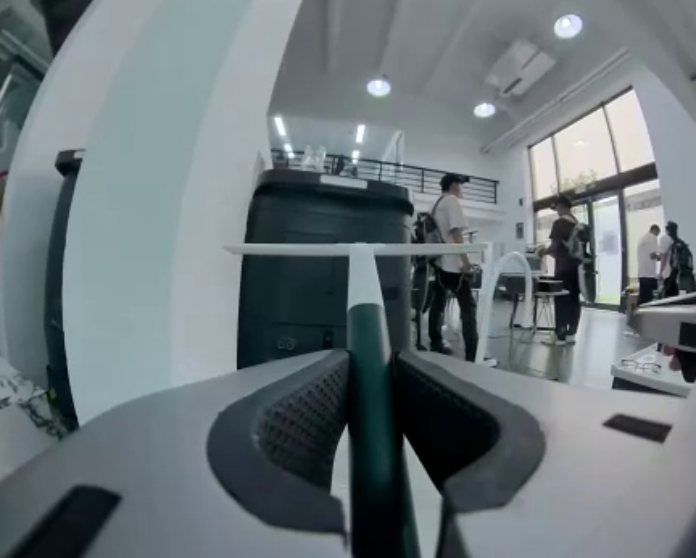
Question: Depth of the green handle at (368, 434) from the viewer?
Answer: approximately 0.1m

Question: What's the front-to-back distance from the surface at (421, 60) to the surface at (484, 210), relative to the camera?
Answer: approximately 2.0m

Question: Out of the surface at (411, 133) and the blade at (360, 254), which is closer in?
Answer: the blade at (360, 254)

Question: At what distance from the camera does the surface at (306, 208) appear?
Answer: approximately 0.7m

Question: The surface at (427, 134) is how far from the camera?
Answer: approximately 5.5m

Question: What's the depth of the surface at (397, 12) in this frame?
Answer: approximately 2.8m

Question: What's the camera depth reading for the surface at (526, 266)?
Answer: approximately 0.5m

